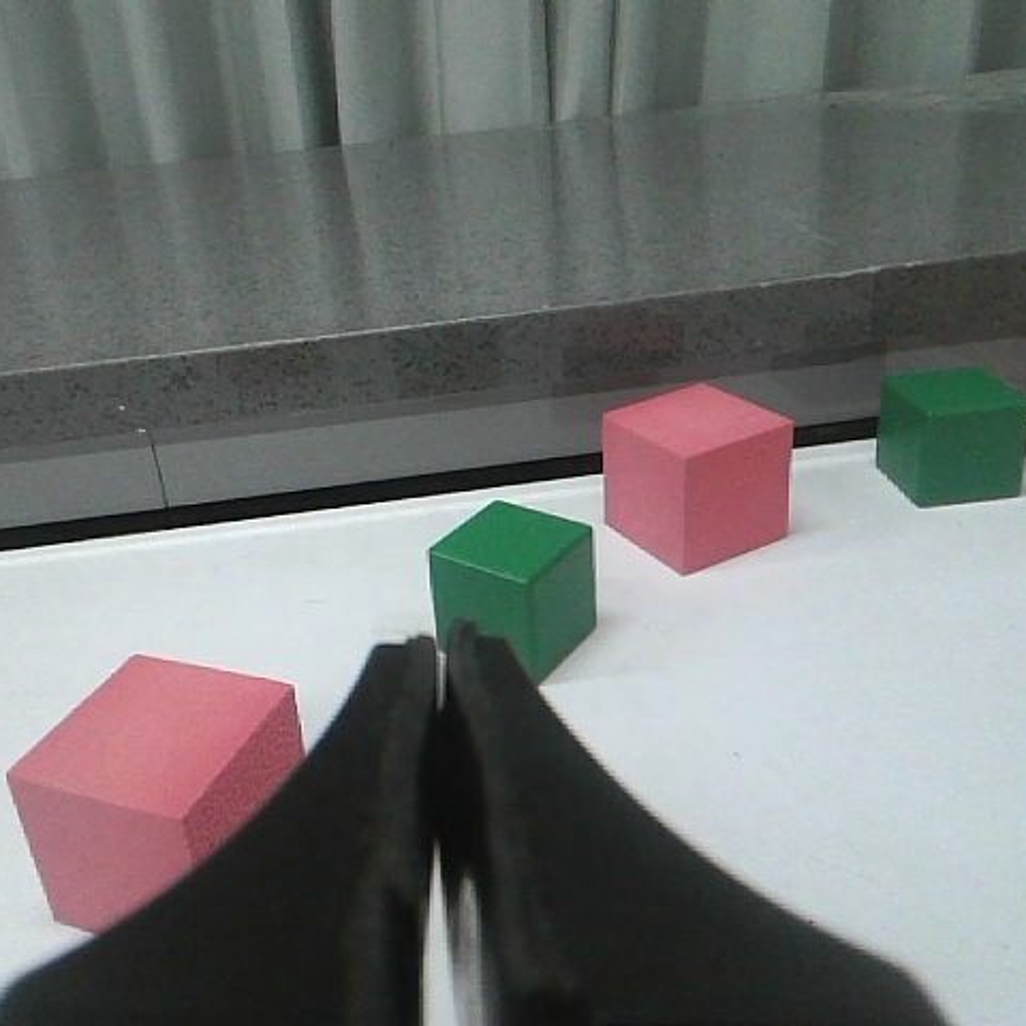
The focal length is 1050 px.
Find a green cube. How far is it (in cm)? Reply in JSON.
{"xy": [516, 584], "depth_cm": 39.2}
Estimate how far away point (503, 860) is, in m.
0.075
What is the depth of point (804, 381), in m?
0.556
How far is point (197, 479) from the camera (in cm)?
55.7
